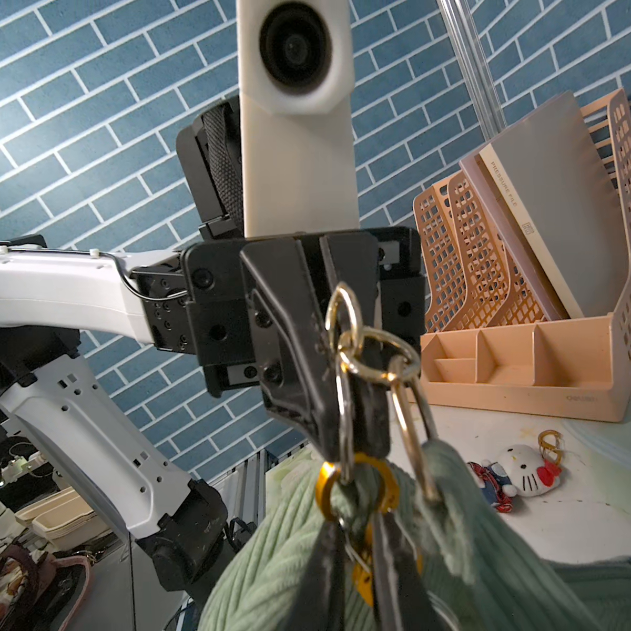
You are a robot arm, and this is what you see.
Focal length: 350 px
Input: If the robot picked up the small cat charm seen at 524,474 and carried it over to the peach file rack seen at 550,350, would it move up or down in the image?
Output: up
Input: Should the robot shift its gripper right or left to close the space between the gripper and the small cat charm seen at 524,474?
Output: right
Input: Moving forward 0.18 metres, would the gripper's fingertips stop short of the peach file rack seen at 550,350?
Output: yes
